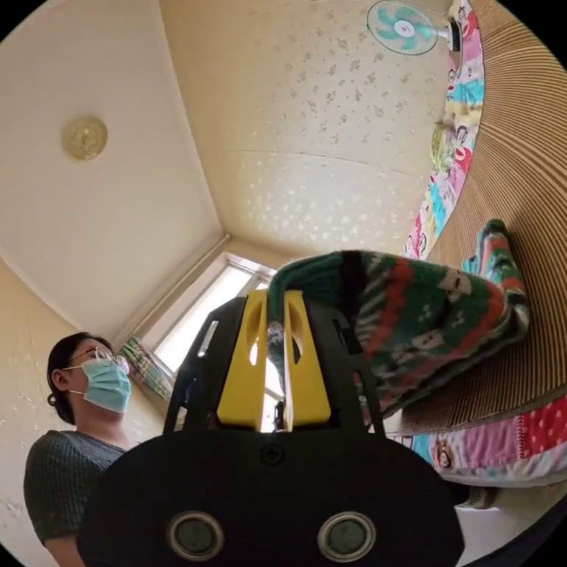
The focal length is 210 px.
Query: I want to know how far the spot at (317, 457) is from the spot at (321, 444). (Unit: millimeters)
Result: 4 mm
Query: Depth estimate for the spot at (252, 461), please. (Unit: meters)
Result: 0.040 m
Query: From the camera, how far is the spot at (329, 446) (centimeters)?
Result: 4.4 cm
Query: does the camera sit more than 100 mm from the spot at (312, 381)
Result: no
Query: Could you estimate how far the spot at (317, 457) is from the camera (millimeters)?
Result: 42 mm
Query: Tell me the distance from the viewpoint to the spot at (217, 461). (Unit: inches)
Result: 1.5 in
